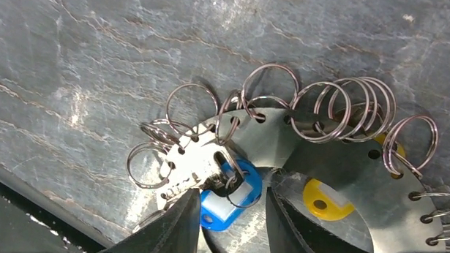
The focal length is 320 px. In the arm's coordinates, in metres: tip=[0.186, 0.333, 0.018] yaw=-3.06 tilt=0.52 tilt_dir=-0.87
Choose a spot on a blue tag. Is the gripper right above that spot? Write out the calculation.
Blue tag: at (219, 213)
Going straight down, the gripper lands at: (232, 196)
Offset right in the image ≈ -0.007 m
Offset up in the image ≈ -0.010 m
Image right, in the arm's axes = (cos(yaw), sin(yaw)) = (cos(-3.06), sin(-3.06)) = (-0.997, -0.082)
Image up, in the arm's axes = (-sin(yaw), cos(yaw)) = (0.082, -0.997)
Move = offset right · image right + offset up · image up = -0.007 · (-0.997, -0.082) + (-0.010) · (0.082, -0.997) = (0.006, 0.011) m
New position = tip + move = (0.186, 0.333) + (0.006, 0.011) = (0.192, 0.344) m
Distance to move = √(0.006² + 0.011²) = 0.013 m
Lined up (within 0.02 m)? 0.013 < 0.02, so yes
